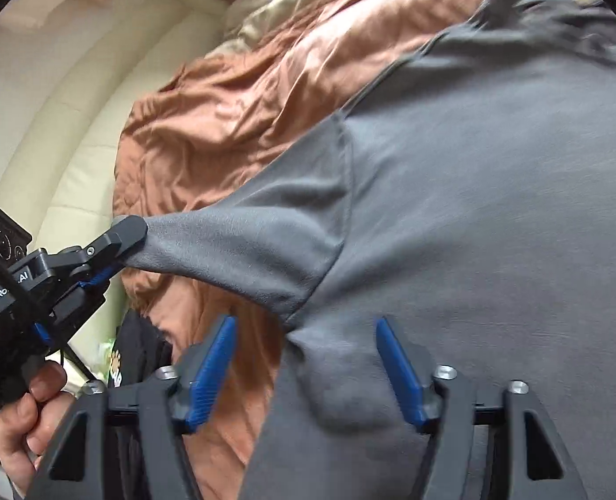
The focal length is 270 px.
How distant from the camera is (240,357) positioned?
0.695ft

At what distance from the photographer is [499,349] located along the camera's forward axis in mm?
94

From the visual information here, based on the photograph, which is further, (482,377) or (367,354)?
(367,354)

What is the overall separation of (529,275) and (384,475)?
0.12m

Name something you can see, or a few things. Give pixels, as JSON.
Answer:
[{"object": "black garment", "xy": [141, 350]}, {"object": "sleeve", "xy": [274, 235]}, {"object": "shirt", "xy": [508, 199]}, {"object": "cream padded headboard", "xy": [66, 120]}]

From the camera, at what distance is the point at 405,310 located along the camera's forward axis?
0.14 m

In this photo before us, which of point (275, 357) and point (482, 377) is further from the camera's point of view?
point (275, 357)

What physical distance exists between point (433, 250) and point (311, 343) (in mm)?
87

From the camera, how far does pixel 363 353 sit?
0.14m

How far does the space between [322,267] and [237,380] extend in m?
0.12

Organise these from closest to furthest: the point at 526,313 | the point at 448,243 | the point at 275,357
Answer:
the point at 526,313
the point at 448,243
the point at 275,357

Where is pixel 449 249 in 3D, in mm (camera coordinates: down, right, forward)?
(0, 70, 127)

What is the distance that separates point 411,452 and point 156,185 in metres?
0.48

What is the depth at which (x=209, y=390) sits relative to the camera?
0.260 feet

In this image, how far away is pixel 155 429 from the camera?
0.161ft

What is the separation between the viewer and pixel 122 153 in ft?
1.50

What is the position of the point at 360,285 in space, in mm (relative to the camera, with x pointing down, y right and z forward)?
(20, 30, 156)

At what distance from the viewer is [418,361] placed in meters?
0.08
